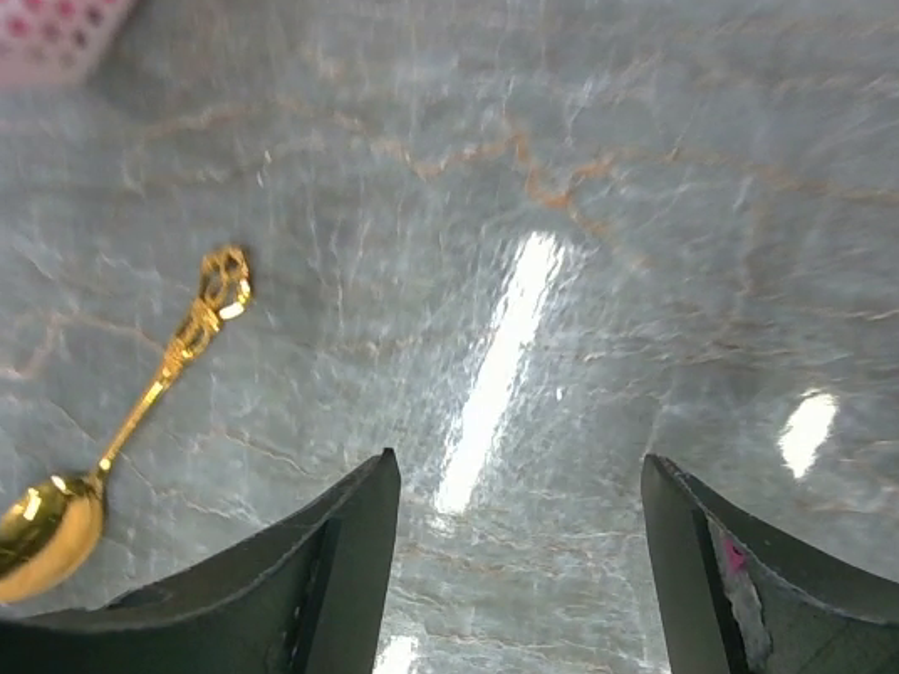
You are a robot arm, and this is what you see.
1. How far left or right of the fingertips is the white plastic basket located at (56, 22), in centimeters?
left by 16.3 cm
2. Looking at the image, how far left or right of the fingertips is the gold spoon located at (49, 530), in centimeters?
left by 21.2 cm
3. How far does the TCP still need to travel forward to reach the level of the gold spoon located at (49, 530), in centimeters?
5.8 cm
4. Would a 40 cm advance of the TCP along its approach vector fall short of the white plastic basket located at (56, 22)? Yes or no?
no
